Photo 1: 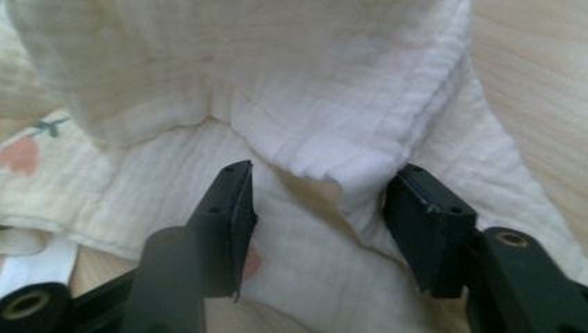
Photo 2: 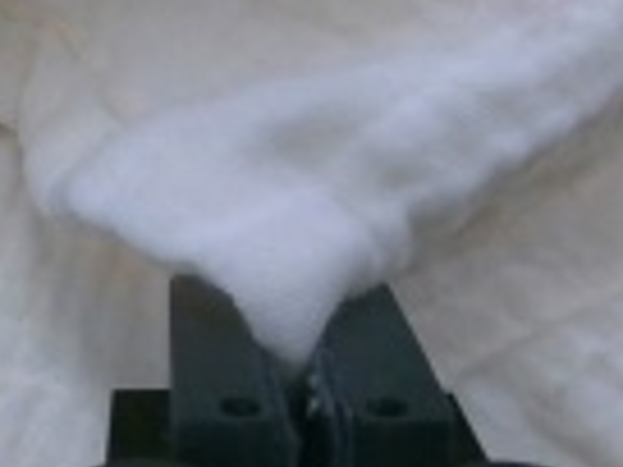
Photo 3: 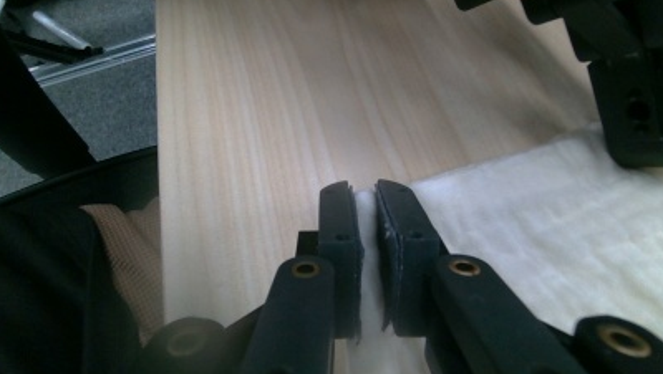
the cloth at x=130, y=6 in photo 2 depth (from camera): 12.8 centimetres.
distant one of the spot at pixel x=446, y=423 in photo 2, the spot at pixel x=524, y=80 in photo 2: The spot at pixel x=524, y=80 in photo 2.
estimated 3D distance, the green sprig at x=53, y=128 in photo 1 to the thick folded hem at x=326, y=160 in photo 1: 9.3 centimetres.
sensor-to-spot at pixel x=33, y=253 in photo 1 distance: 11.4 centimetres.
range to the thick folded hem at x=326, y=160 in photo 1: 8.8 centimetres.
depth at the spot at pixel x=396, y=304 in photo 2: 9.4 centimetres.
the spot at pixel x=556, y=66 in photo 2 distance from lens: 10.5 centimetres.
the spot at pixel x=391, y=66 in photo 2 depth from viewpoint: 11.1 centimetres.
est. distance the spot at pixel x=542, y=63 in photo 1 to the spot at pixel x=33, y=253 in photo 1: 21.9 centimetres.
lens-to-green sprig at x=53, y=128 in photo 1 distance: 10.1 centimetres.
